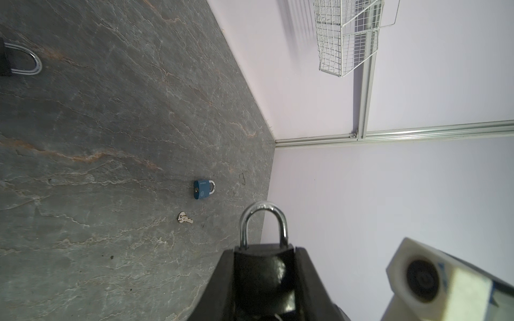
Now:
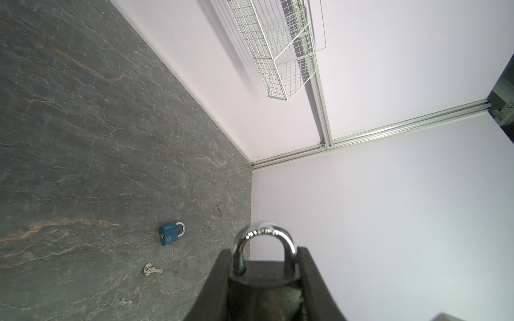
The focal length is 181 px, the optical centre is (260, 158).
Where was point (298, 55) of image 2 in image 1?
[359, 29]
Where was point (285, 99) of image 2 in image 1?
[339, 74]
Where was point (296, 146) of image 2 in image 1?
[325, 131]
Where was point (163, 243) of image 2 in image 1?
[196, 196]
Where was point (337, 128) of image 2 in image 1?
[375, 120]
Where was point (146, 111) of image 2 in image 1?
[194, 63]
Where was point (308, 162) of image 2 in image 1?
[334, 150]
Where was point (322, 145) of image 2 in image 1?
[353, 135]
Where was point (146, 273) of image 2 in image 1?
[180, 220]
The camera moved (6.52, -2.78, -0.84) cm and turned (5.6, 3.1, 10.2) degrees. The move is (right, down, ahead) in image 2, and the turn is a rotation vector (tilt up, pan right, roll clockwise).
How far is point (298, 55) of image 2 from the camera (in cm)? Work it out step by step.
Same point in image 1: (359, 29)
Lens distortion: small, but non-square pixels can throw off triangulation
Depth: about 51.3 cm
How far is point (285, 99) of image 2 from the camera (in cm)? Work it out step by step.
Same point in image 1: (339, 74)
Lens distortion: small, but non-square pixels can throw off triangulation
Depth: about 44.5 cm
